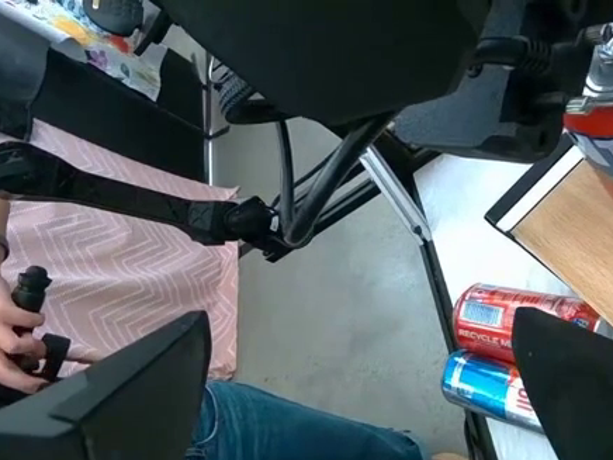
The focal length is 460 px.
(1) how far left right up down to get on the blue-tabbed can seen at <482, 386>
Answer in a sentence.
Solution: Adjust 12.7 centimetres right and 19.3 centimetres down.
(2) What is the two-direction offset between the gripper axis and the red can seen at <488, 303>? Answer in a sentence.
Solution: The gripper should go 13.4 centimetres right and 12.7 centimetres down.
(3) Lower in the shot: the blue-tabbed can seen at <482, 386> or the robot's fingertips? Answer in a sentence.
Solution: In the shot, the blue-tabbed can seen at <482, 386> appears lower than the robot's fingertips.
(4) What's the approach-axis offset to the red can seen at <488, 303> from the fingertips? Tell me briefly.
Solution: Estimated 26.5 centimetres.
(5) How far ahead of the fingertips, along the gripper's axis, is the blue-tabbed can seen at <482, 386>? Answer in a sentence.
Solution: That'd be 23.5 centimetres.
